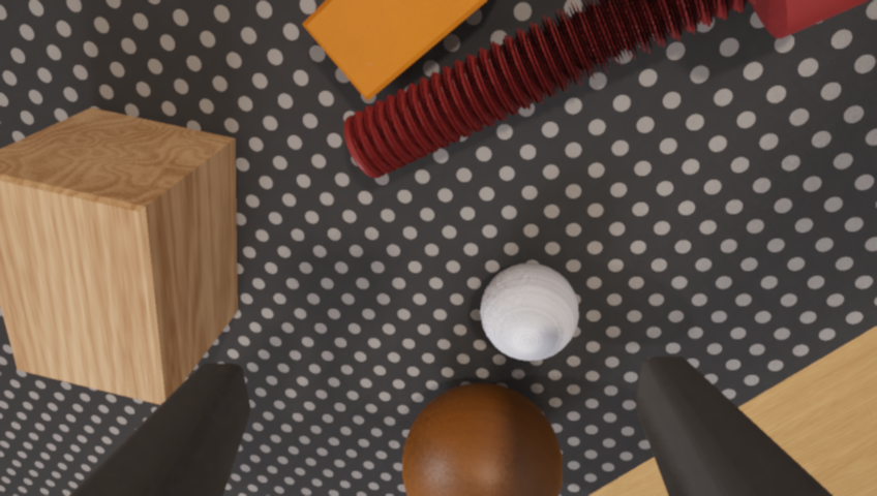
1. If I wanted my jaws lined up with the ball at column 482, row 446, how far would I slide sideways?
right 1.3 cm
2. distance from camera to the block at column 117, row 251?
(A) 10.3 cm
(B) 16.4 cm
(B) 16.4 cm
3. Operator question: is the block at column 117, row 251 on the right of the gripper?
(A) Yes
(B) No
(B) No
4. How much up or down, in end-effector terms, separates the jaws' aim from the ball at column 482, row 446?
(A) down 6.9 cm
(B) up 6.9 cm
(A) down 6.9 cm
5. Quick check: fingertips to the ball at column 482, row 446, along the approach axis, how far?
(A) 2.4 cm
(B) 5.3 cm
(B) 5.3 cm
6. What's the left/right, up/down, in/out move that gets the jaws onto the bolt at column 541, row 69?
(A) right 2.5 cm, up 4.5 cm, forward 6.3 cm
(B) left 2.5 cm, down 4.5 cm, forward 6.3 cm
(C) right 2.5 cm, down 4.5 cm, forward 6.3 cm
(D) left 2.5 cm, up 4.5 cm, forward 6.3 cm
(A) right 2.5 cm, up 4.5 cm, forward 6.3 cm
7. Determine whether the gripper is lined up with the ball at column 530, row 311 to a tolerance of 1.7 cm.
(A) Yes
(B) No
(B) No
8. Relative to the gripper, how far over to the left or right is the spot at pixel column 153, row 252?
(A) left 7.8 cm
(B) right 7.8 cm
(A) left 7.8 cm
